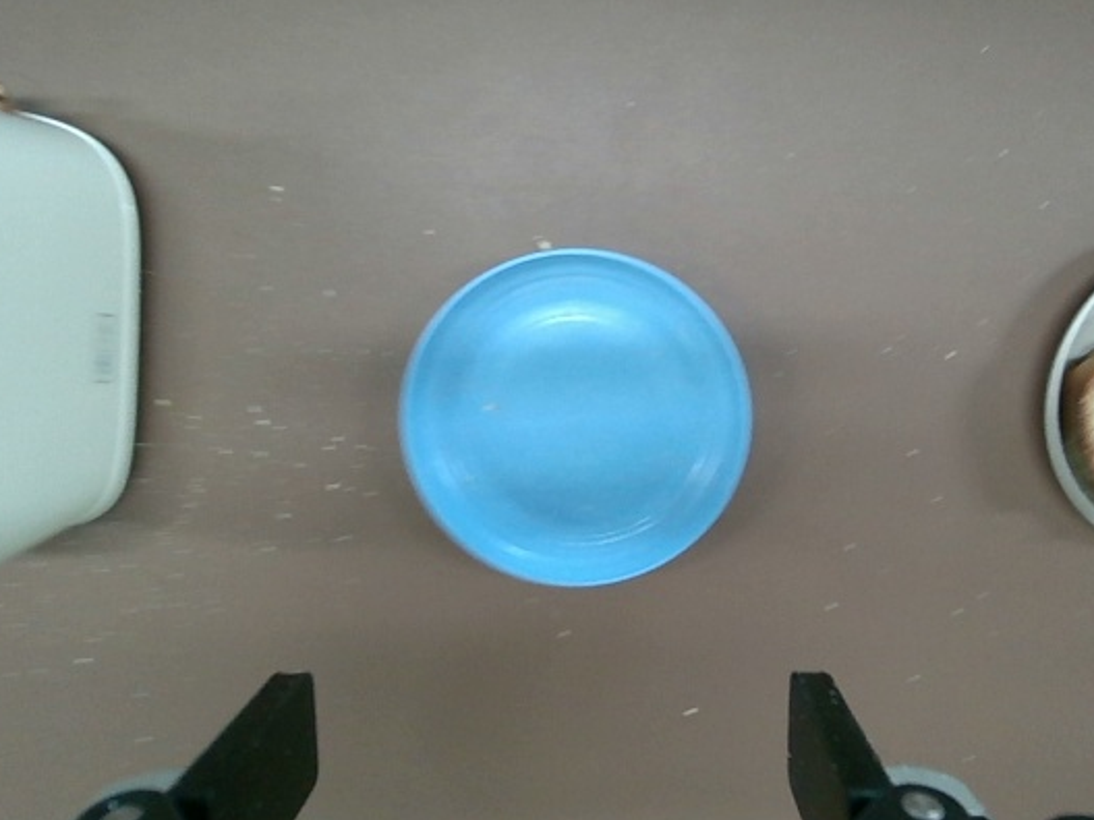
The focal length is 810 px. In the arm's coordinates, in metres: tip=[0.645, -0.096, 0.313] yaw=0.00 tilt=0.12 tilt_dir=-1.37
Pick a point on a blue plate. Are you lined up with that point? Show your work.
Blue plate: at (579, 392)
Where the gripper would land: (574, 382)
Offset right in the picture ≈ 0.003 m
Offset up in the picture ≈ -0.006 m
Picture right, in the arm's axes = (cos(yaw), sin(yaw)) = (cos(0.00), sin(0.00)) = (1.000, 0.000)
Picture up, in the arm's axes = (-sin(yaw), cos(yaw)) = (0.000, 1.000)
Move = offset right × picture right + offset up × picture up = 0.003 × (1.000, 0.000) + (-0.006) × (0.000, 1.000) = (0.003, -0.006) m
Goal = tip + move = (0.645, -0.096) + (0.003, -0.006) = (0.648, -0.102) m
Distance to move = √(0.003² + (-0.006)²) = 0.007 m
Lined up (within 0.02 m)? 0.007 < 0.02, so yes
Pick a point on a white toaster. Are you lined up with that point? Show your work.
White toaster: at (34, 199)
Where the gripper would land: (574, 382)
Offset right in the picture ≈ -0.242 m
Offset up in the picture ≈ 0.109 m
Picture right, in the arm's axes = (cos(yaw), sin(yaw)) = (cos(0.00), sin(0.00)) = (1.000, 0.000)
Picture up, in the arm's axes = (-sin(yaw), cos(yaw)) = (0.000, 1.000)
Move = offset right × picture right + offset up × picture up = -0.242 × (1.000, 0.000) + 0.109 × (0.000, 1.000) = (-0.242, 0.109) m
Goal = tip + move = (0.645, -0.096) + (-0.242, 0.109) = (0.403, 0.013) m
Distance to move = √((-0.242)² + 0.109²) = 0.265 m
Lined up (within 0.02 m)? 0.265 ≥ 0.02, so no
